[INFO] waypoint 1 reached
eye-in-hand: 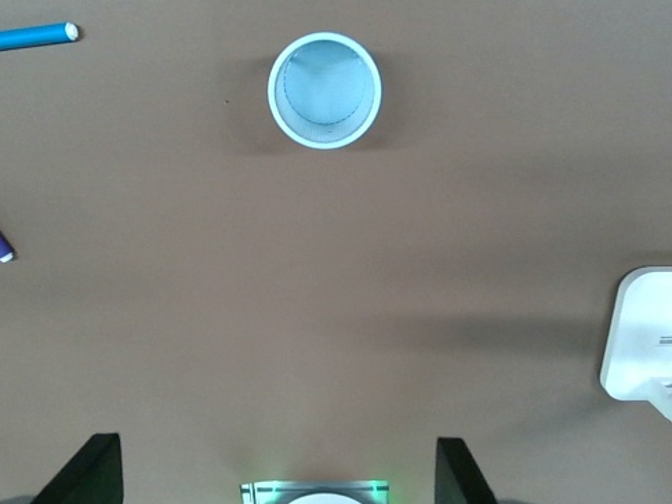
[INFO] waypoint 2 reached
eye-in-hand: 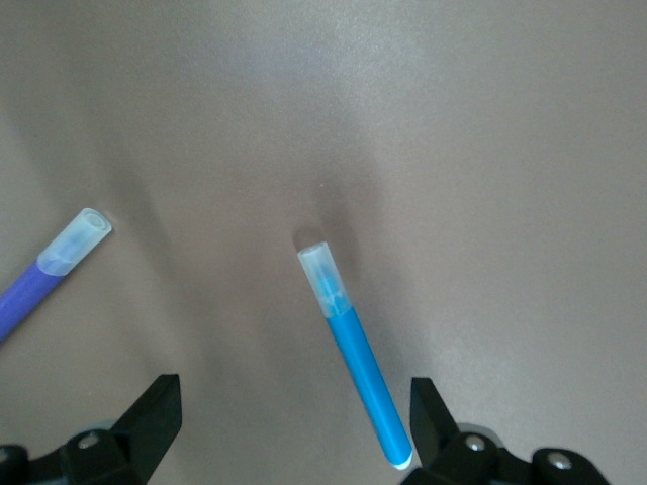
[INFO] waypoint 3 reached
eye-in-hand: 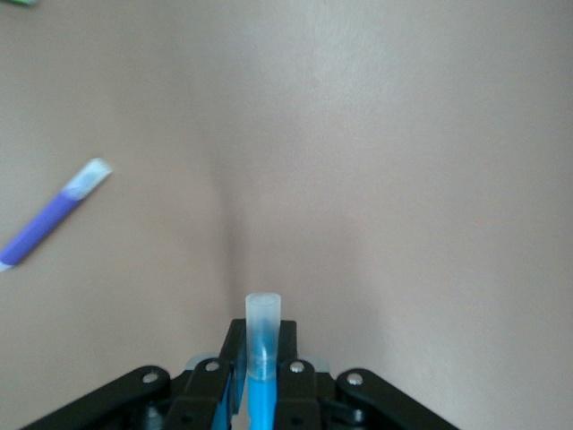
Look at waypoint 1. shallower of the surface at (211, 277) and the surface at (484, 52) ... the surface at (484, 52)
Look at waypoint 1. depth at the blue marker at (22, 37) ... 48.5 cm
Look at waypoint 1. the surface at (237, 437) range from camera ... 67.4 cm
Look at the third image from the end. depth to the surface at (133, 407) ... 65.5 cm
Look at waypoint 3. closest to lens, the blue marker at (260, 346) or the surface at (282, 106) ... the blue marker at (260, 346)
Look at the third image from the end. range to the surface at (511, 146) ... 54.2 cm
